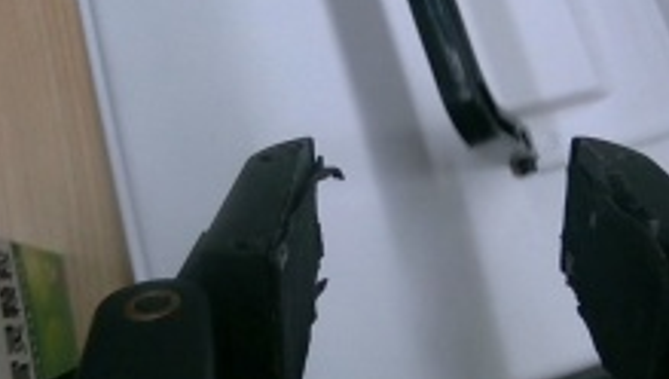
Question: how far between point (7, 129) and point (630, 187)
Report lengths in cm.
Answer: 28.2 centimetres or so.

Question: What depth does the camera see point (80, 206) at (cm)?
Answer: The depth is 29.1 centimetres.

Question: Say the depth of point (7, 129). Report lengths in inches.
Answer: I'd say 11.7 inches.

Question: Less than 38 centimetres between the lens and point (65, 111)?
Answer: yes

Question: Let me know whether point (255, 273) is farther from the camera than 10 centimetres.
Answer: no

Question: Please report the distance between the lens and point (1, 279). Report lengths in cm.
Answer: That's 22.9 centimetres.

